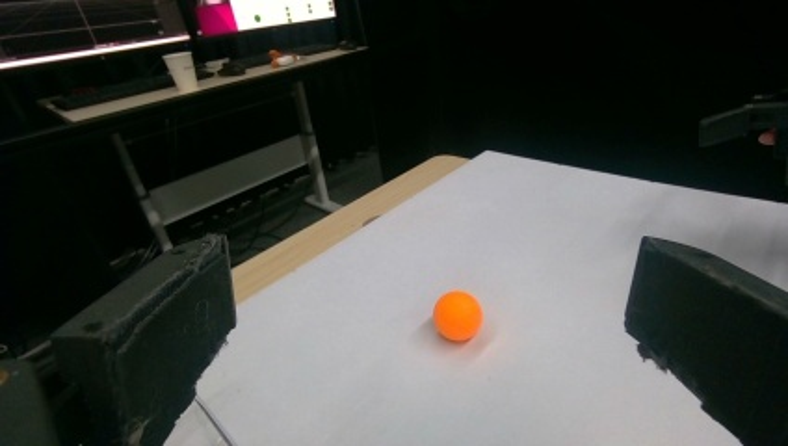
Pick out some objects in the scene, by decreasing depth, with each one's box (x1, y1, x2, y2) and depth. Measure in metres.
black keyboard: [234, 43, 338, 69], 1.473 m
black computer mouse: [217, 61, 245, 76], 1.318 m
black keyboard: [50, 71, 214, 110], 1.167 m
computer monitor: [0, 0, 190, 71], 1.164 m
white paper cup: [164, 52, 199, 93], 1.136 m
orange ball: [433, 290, 483, 342], 0.318 m

